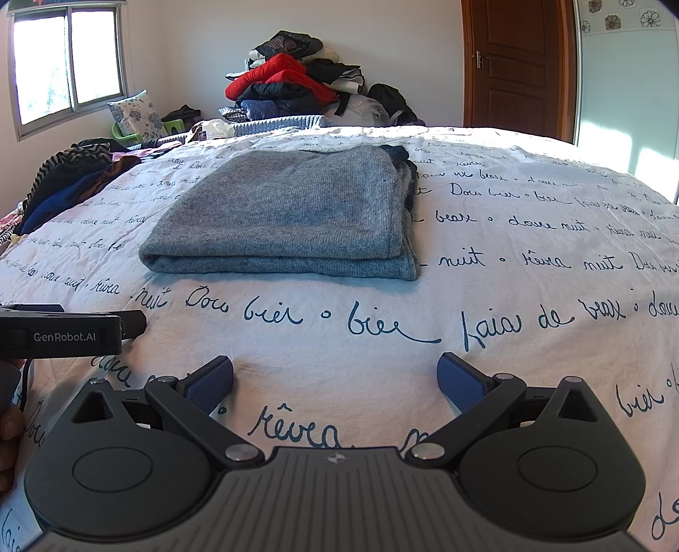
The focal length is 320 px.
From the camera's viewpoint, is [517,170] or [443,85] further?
[443,85]

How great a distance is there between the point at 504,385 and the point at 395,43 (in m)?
2.66

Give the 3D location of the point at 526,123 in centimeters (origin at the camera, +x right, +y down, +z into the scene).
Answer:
(156.0, -131.5, 201.7)

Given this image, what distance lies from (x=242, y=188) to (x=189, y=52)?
3.01 meters

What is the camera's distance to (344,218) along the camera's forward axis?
0.720 feet

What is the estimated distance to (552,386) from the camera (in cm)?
11.8

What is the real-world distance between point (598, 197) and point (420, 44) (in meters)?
2.35

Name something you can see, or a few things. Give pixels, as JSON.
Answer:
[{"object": "window", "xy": [68, 64]}]

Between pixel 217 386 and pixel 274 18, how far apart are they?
286.4cm

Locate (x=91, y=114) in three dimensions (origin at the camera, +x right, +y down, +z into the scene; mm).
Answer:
(-1850, -1282, 1602)

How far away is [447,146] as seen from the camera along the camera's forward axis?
0.52 m

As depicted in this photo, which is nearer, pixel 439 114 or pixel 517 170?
pixel 517 170

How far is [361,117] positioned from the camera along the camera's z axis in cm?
188.9

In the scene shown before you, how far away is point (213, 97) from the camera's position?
2.38 m

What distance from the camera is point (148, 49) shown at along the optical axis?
1.93 meters

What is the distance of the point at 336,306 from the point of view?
0.597 feet

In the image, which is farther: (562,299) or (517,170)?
(517,170)

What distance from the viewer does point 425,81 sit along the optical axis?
2.06m
